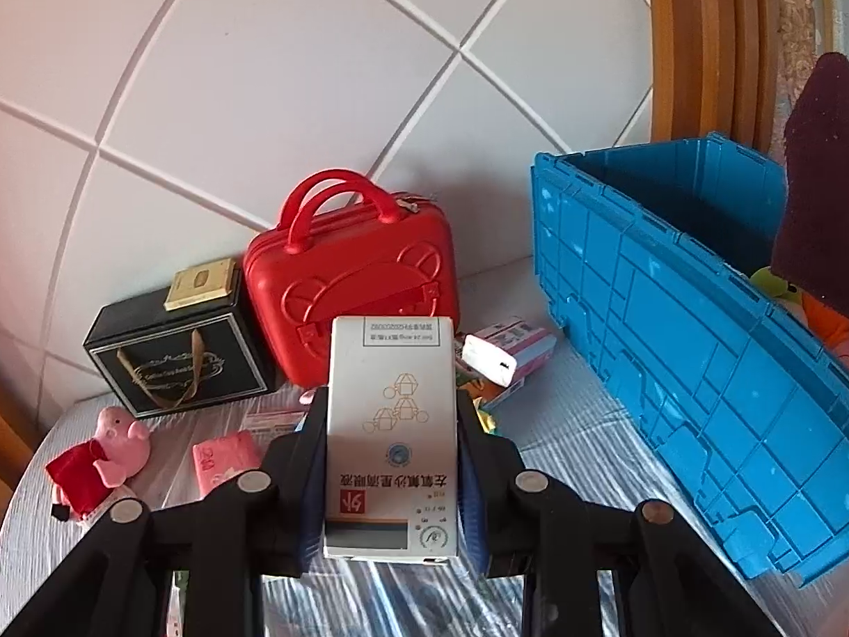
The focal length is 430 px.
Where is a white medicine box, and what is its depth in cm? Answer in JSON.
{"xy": [391, 434], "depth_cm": 9.4}
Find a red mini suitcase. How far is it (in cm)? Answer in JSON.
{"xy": [351, 281], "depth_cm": 56.4}
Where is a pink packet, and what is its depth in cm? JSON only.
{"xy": [224, 462], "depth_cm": 49.6}
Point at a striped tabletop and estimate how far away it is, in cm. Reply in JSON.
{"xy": [390, 622], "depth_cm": 35.6}
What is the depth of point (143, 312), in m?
0.578
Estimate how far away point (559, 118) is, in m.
0.735
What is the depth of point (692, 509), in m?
0.363
